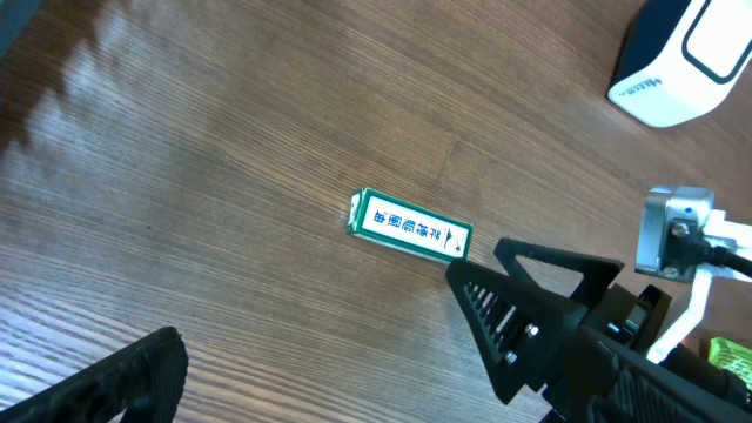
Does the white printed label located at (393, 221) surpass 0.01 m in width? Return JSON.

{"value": true}

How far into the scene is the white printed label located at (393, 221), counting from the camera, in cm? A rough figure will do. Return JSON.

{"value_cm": 27}

